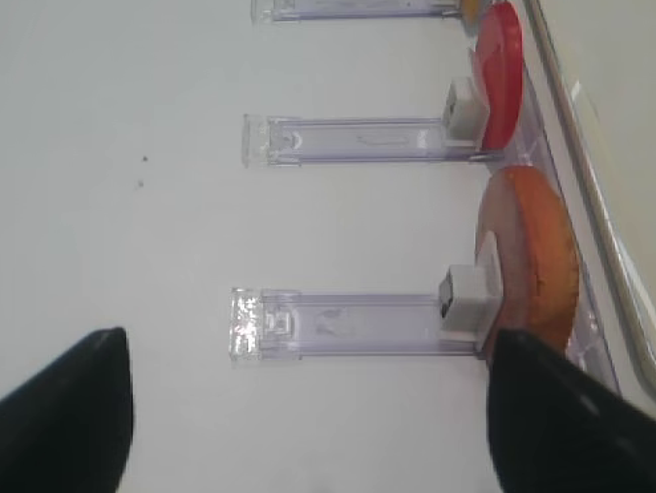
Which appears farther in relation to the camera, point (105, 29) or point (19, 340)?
point (105, 29)

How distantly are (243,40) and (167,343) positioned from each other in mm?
200

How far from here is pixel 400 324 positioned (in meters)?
0.304

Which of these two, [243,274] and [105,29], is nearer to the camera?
[243,274]

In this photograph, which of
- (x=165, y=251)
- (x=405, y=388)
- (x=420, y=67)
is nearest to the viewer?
(x=405, y=388)

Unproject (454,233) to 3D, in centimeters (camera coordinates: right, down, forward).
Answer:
(6.3, -0.7, 32.6)

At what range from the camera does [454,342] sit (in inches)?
11.74

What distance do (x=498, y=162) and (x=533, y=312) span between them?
13.4cm

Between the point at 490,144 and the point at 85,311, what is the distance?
21.8cm

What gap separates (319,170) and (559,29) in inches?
6.81

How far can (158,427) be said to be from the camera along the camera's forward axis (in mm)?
290

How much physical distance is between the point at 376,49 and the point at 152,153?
0.491 feet

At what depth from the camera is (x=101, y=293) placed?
12.70 inches

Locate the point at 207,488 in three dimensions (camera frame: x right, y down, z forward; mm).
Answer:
(-50, 100, 278)

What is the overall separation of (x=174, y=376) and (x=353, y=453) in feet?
0.288

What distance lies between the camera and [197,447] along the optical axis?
0.937 feet

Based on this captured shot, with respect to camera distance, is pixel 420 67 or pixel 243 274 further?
pixel 420 67

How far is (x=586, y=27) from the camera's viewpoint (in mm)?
389

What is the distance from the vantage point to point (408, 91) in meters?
0.375

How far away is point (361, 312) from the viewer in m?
0.308

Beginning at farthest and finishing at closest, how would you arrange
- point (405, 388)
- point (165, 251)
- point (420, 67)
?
point (420, 67)
point (165, 251)
point (405, 388)

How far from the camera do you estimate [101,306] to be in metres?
0.320

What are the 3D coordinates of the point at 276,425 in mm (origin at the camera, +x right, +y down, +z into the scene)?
(-22, 77, 288)
